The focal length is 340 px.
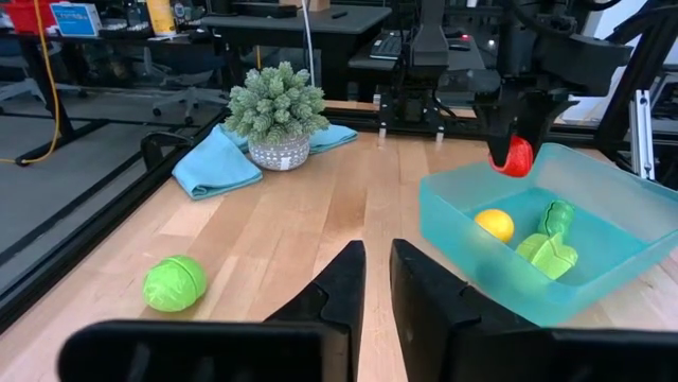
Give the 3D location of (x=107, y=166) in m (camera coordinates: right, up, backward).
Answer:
(-1.483, 0.180, -2.150)

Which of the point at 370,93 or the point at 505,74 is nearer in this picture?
the point at 505,74

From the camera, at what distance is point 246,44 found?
0.961m

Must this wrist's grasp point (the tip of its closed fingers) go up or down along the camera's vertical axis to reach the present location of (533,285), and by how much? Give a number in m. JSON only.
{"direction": "down", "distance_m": 0.056}

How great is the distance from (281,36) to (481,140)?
59.5cm

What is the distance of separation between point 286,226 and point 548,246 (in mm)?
280

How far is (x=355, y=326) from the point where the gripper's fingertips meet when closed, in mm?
48

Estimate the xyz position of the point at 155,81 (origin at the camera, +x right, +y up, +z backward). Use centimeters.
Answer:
(-186.6, 113.0, -339.7)

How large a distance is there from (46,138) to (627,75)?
323.2 centimetres

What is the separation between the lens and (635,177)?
0.408 m

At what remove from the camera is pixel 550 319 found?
0.965ft

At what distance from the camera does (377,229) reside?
41.5 centimetres

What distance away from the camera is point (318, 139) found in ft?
1.971

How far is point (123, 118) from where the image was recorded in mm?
2827

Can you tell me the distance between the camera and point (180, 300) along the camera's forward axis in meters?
0.291

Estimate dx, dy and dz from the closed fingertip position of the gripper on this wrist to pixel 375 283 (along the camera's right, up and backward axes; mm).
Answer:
(23, -70, -233)

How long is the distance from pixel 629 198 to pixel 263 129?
46.7 centimetres

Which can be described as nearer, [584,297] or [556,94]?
[584,297]

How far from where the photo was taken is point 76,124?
8.795 feet

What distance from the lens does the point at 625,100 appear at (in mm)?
582

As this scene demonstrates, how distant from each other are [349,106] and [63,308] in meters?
0.609

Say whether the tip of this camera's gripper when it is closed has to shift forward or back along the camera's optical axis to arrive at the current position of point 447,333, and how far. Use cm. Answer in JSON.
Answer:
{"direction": "back", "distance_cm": 5.0}

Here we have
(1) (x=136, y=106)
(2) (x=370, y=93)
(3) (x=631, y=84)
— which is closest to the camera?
(3) (x=631, y=84)

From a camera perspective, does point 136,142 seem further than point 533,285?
Yes

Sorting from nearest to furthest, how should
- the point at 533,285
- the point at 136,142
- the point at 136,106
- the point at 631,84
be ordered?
1. the point at 533,285
2. the point at 631,84
3. the point at 136,142
4. the point at 136,106

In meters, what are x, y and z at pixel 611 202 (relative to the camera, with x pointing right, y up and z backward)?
(0.345, -0.010, -0.434)

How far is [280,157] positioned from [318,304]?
448mm
